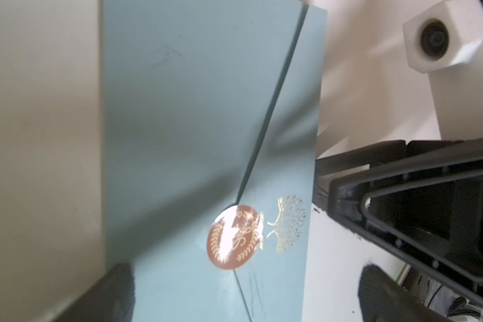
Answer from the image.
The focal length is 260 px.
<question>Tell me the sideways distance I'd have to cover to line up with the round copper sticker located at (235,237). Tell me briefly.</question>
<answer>Looks like 6 millimetres left.</answer>
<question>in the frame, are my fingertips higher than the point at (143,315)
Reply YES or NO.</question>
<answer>YES.</answer>
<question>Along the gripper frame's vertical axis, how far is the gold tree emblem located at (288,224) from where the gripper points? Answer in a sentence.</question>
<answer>Move the gripper 25 millimetres down.</answer>
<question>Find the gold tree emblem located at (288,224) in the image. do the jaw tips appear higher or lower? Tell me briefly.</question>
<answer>In the image, the jaw tips appear lower than the gold tree emblem located at (288,224).</answer>
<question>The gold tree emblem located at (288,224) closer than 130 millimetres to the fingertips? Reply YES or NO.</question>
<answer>YES.</answer>
